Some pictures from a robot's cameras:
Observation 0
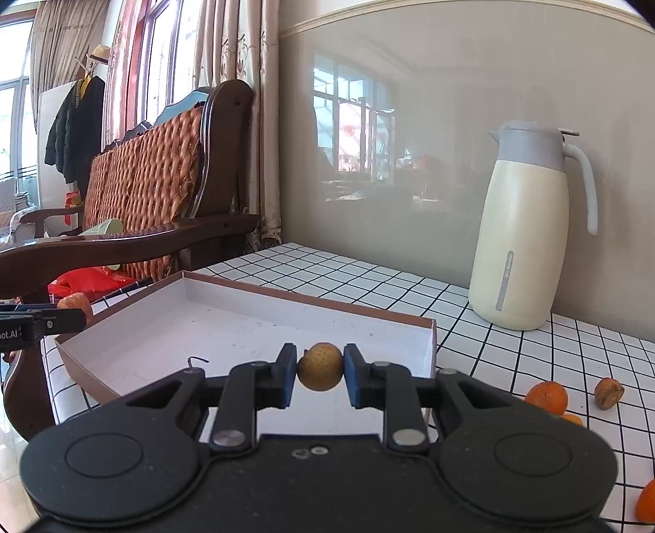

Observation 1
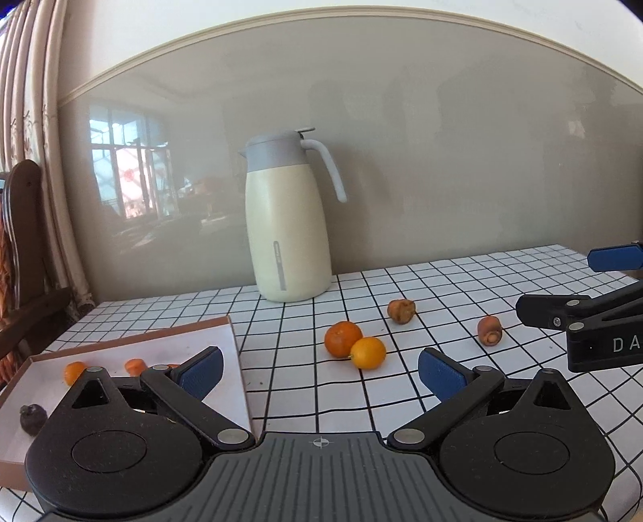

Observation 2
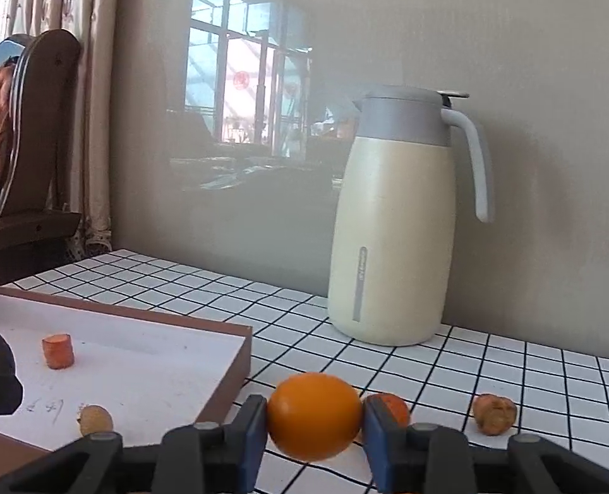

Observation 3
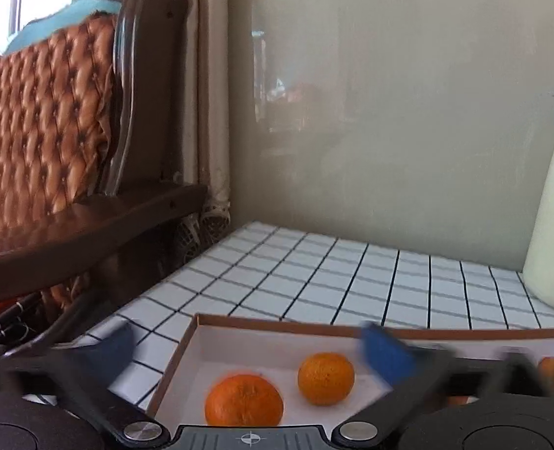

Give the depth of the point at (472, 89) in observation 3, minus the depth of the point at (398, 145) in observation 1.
-90 mm

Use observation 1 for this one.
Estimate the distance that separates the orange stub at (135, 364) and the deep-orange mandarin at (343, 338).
Around 245 mm

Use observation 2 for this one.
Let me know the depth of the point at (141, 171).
Around 793 mm

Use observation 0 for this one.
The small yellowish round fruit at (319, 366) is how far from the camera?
Around 124 mm

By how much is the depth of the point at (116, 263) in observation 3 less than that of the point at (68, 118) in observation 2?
317 mm

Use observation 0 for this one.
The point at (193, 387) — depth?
Around 77 mm

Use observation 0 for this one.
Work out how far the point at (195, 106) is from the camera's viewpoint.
Around 652 mm

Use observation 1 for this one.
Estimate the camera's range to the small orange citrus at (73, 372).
Around 268 mm

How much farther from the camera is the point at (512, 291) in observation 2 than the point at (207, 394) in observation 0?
465 mm

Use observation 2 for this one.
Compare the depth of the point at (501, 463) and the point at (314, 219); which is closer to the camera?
The point at (501, 463)

